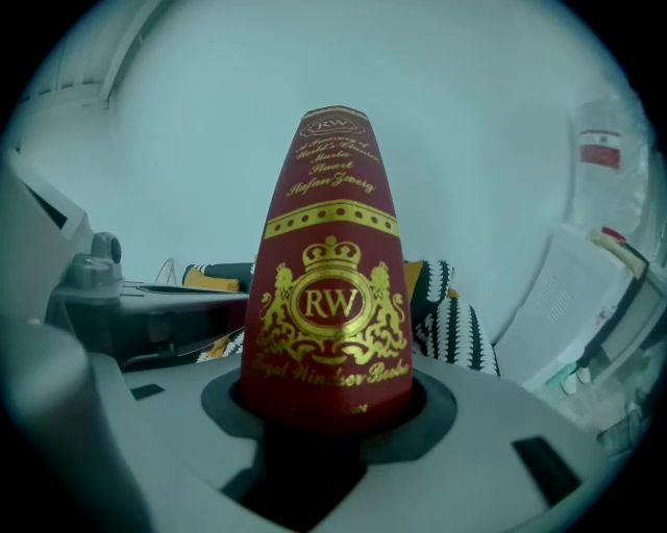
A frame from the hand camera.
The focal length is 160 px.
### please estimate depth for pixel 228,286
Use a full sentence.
The camera is separated from pixel 228,286 by 61.8 cm.

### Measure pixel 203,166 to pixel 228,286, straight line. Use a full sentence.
Pixel 203,166 and pixel 228,286 are 57.8 cm apart.

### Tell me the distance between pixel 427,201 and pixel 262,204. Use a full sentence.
Between pixel 427,201 and pixel 262,204, the distance is 59.4 cm.

